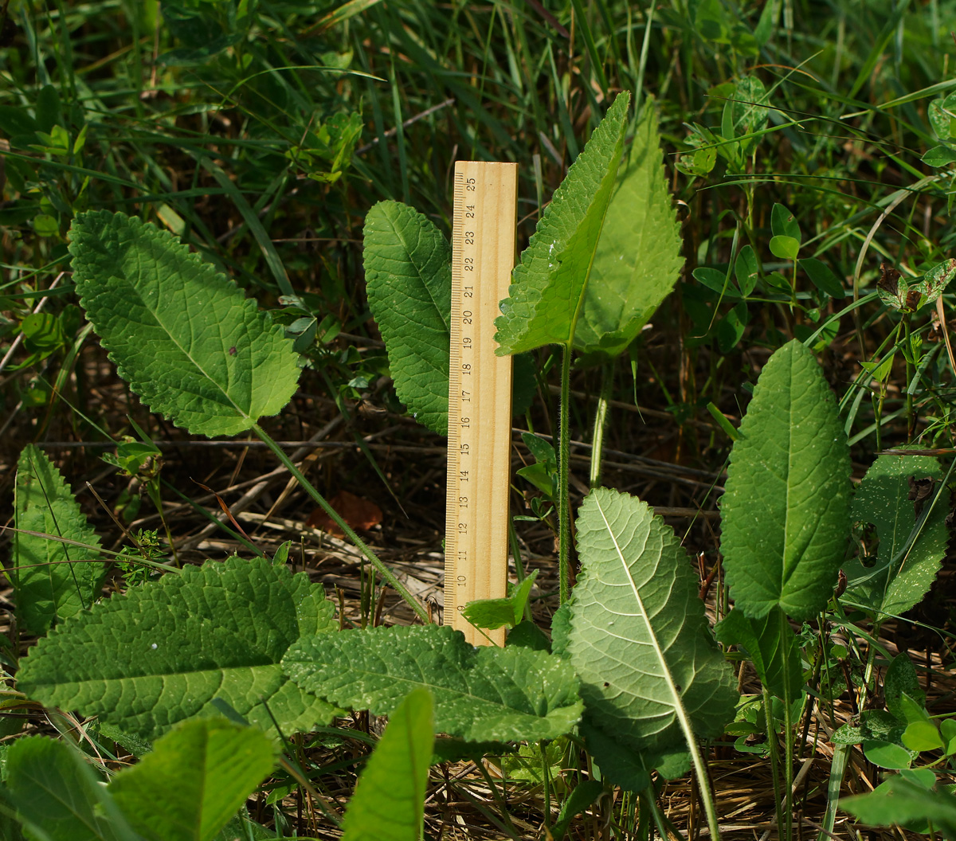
- Is the spot at (471, 432) nearer the camera than the spot at (366, 184), or is it the reverse?
- The spot at (471, 432)
- In the actual world, the spot at (366, 184) is how far from the spot at (460, 436)? Roughly is fine.
- 6 inches
- the depth at the wooden ruler? Roughly is fine.
- 20 inches
- Where along the depth axis is the spot at (314, 456), counting from the camera? Roughly is fine.
- 22 inches
